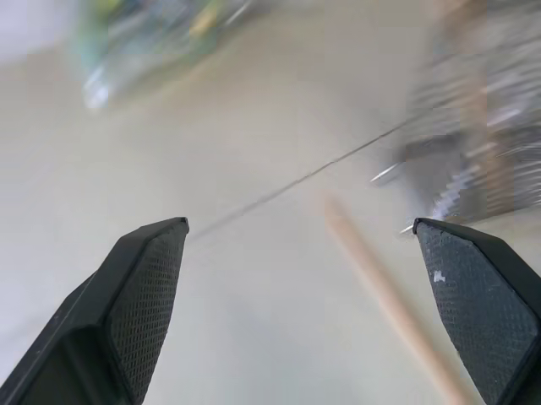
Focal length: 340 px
> Quick sanity check: point (522, 323) more than 1 inch out from the camera?
a) No b) Yes
b
> Hey, which is nearer the camera, point (100, 288) or point (446, 279)?
a) point (100, 288) b) point (446, 279)
a
> closer one? point (490, 281) / point (441, 279)
a) point (490, 281) b) point (441, 279)
a
